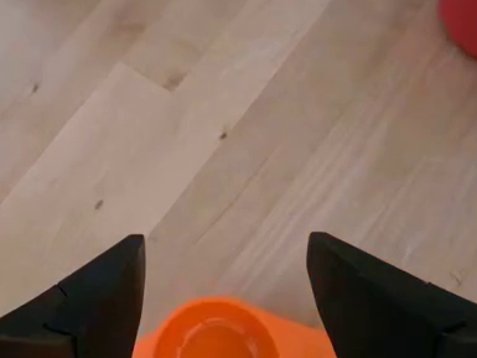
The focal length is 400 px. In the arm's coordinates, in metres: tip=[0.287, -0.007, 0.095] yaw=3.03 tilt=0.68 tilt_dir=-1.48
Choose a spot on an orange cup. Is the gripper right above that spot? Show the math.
Orange cup: at (219, 351)
Going straight down, the gripper lands at: (245, 285)
Error right in the picture ~ -0.013 m
Error up in the picture ~ -0.031 m
Picture right, in the arm's axes = (cos(yaw), sin(yaw)) = (cos(3.03), sin(3.03)) = (-0.994, 0.111)
Picture up, in the arm's axes = (-sin(yaw), cos(yaw)) = (-0.111, -0.994)
Move = error right * picture right + error up * picture up = -0.013 * (-0.994, 0.111) + (-0.031) * (-0.111, -0.994) = (0.016, 0.029) m
New position = tip + move = (0.287, -0.007) + (0.016, 0.029) = (0.303, 0.022) m
Length of the move = sqrt(0.016**2 + 0.029**2) = 0.033 m
Lined up (within 0.02 m)? 0.033 >= 0.02, so no
